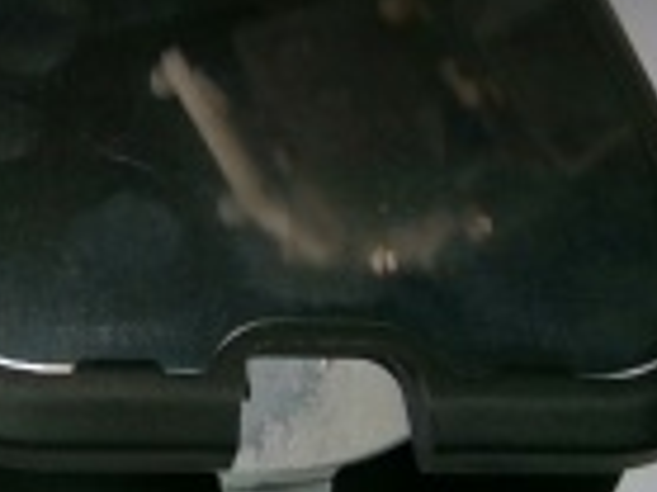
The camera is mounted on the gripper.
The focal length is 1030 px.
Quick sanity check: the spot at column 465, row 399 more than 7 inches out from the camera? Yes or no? No
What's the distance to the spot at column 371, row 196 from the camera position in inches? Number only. 3.4
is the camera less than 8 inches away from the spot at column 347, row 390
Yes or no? Yes
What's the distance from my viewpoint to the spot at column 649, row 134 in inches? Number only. 3.8
